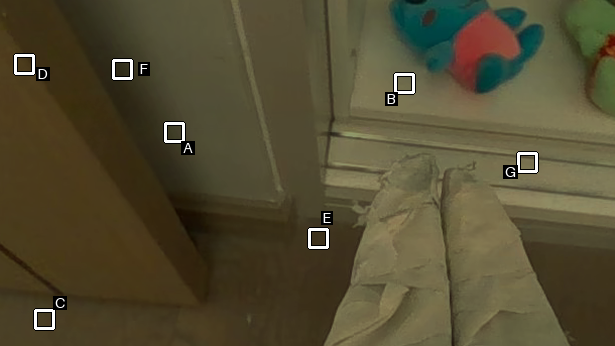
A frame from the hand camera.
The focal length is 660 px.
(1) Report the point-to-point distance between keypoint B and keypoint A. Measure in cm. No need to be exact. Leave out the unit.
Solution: 30
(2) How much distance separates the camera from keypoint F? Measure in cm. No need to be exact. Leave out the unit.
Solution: 56
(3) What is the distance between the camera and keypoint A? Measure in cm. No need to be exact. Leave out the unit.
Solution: 64
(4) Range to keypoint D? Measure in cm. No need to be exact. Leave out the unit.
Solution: 36
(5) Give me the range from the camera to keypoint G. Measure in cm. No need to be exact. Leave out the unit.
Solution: 76
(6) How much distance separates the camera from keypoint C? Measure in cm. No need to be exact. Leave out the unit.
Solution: 78
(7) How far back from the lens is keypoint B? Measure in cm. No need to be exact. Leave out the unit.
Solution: 80
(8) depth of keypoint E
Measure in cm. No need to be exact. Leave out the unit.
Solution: 81
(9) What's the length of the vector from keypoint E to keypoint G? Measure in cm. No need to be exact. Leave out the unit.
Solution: 27
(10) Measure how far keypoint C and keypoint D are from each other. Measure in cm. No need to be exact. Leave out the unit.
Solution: 50
